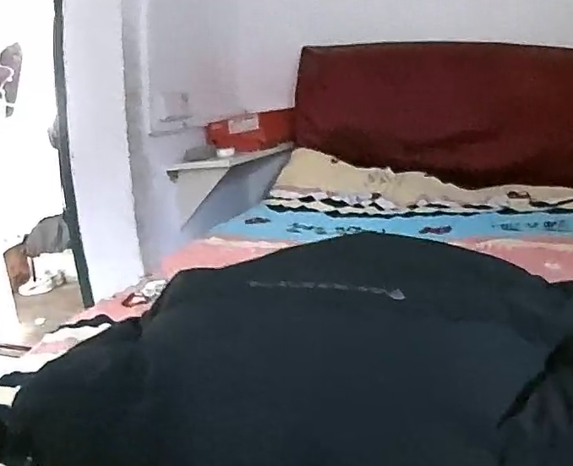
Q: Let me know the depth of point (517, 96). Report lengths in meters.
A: 1.664 meters.
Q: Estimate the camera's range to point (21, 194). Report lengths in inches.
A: 112.7 inches.
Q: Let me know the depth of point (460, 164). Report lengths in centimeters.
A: 174.5 centimeters.
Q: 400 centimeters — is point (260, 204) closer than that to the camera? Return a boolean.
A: True
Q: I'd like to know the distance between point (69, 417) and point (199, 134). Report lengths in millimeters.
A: 1630 millimeters.
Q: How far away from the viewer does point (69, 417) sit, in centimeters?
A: 33.9 centimeters.
